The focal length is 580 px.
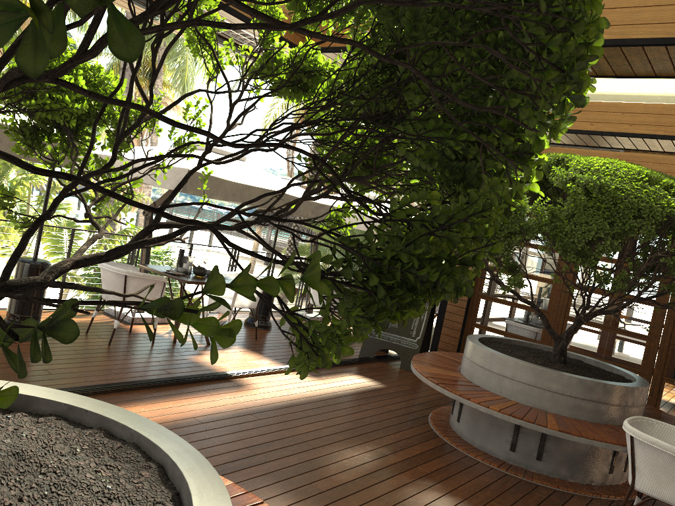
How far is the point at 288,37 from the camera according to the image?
4.63 m

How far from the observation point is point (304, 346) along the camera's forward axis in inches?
35.3

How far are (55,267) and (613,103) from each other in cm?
522

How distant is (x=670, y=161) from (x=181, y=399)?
6.18 meters

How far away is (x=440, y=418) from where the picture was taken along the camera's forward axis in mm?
5662

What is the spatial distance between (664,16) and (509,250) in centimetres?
185

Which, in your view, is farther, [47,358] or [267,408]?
[267,408]

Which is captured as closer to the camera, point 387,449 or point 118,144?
point 118,144

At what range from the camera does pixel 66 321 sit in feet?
1.32

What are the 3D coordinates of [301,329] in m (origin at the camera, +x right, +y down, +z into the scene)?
(-0.06, 0.14, 0.96)

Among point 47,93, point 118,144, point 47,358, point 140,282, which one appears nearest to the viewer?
point 47,358

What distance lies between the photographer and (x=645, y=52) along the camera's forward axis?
3.36 m

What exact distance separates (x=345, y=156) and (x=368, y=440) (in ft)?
11.4

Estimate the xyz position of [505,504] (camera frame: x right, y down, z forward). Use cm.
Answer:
(116, 181, 403)

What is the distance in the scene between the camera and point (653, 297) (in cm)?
486

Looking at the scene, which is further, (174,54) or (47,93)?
(174,54)

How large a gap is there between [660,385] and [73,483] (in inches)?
301

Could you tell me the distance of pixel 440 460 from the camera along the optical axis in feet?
15.1

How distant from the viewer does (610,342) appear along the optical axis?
7785mm

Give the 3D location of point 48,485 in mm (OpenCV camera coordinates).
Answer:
(-744, 627, 1505)

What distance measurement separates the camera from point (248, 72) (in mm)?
2135

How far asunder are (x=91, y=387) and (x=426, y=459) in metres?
2.66

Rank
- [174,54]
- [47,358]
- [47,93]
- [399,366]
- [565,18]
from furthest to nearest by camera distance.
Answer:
1. [174,54]
2. [399,366]
3. [47,93]
4. [565,18]
5. [47,358]
